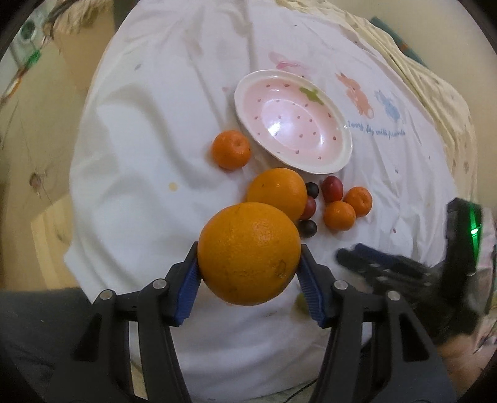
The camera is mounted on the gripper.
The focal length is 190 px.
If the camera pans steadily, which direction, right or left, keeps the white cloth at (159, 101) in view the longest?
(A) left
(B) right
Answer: (A) left
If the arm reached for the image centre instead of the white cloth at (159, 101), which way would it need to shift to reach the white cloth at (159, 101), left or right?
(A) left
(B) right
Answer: (A) left
